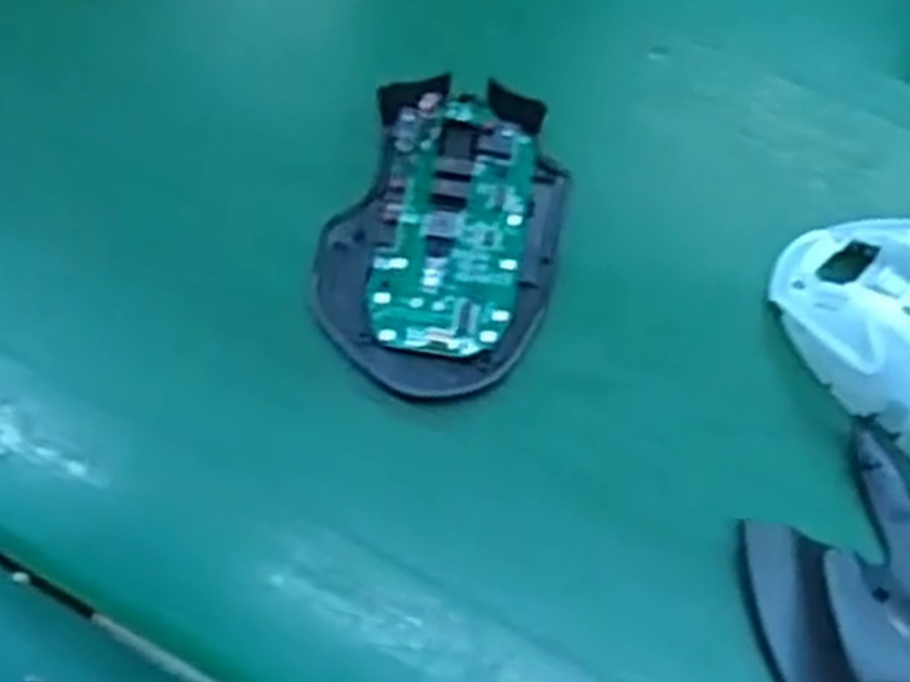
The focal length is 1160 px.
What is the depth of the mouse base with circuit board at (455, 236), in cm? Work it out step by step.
Edges: (445, 72), (445, 401)
Actual span ≈ 10.6 cm
Apparent span = 401 - 72 = 329 px
Depth = focal length · actual span / apparent span = 1160 · 10.6 / 329 = 37.4 cm
